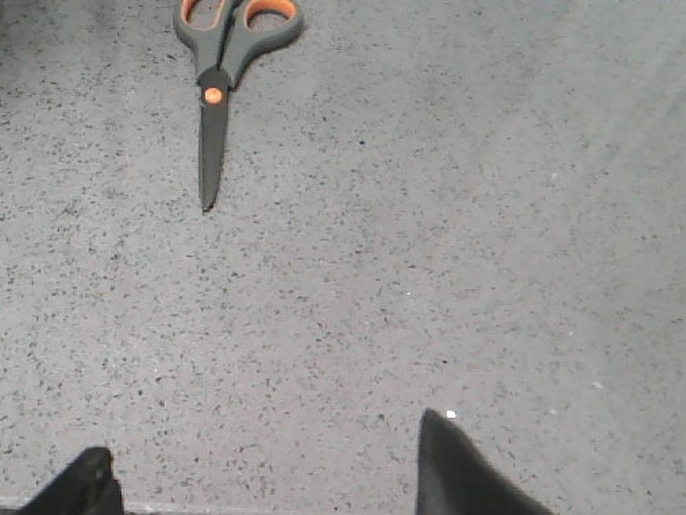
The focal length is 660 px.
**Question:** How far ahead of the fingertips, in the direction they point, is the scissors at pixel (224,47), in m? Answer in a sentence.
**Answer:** The gripper's remaining advance to be level with the scissors at pixel (224,47) is 0.336 m.

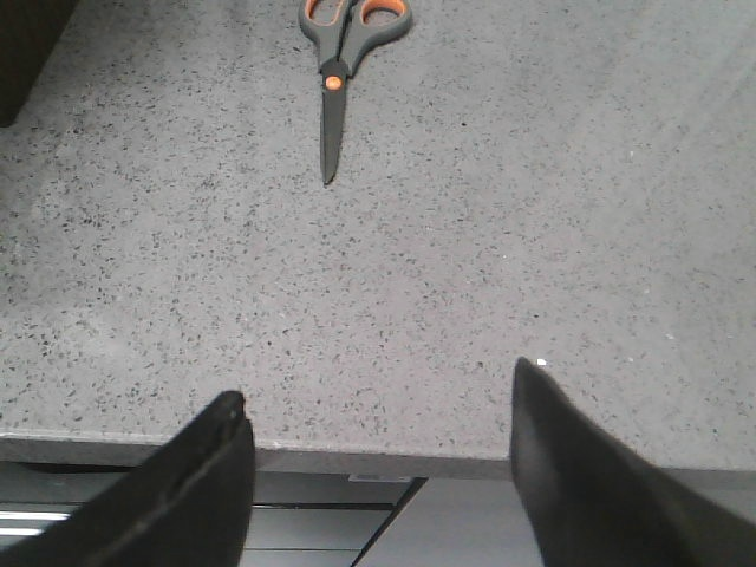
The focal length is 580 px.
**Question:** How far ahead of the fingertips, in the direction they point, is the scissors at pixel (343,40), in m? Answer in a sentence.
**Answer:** The gripper's remaining advance to be level with the scissors at pixel (343,40) is 0.335 m.

